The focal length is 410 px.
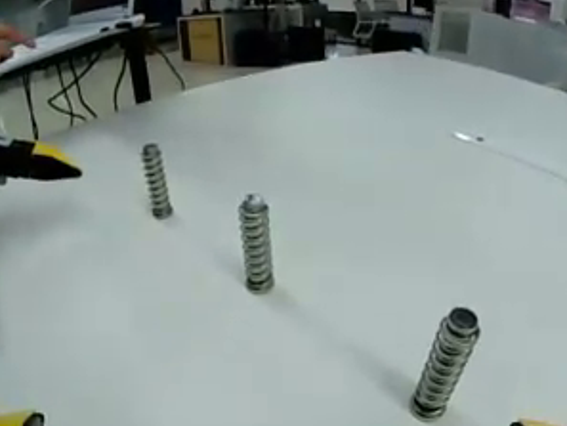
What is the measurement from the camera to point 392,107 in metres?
0.561

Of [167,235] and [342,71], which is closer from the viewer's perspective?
[167,235]

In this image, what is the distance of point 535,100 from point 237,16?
4.866 meters

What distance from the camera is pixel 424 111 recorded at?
547 millimetres

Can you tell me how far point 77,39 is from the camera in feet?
1.547

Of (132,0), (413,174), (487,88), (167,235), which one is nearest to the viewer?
(167,235)

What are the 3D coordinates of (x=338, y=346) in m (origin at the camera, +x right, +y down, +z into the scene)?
(0.028, 0.066, 0.193)

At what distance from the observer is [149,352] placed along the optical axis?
19.2cm

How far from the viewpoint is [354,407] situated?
0.162 m

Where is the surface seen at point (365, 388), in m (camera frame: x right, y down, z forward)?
(0.038, 0.080, 0.170)

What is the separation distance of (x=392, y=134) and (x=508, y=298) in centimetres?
28.4

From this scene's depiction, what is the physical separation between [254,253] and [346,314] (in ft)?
0.199

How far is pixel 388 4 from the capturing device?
5.549 metres

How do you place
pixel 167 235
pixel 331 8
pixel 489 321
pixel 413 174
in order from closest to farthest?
pixel 489 321
pixel 167 235
pixel 413 174
pixel 331 8

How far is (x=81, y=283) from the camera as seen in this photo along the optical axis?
241 millimetres

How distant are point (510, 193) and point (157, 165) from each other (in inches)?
12.06

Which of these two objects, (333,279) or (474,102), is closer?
(333,279)

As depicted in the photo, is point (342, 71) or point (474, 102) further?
point (342, 71)

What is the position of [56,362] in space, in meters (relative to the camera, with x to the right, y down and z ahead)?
(-0.123, 0.079, 0.183)

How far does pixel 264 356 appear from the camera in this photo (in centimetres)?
19.0

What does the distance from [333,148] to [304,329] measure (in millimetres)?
255

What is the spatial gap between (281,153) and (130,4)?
334 mm

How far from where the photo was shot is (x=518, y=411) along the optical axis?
0.488 feet
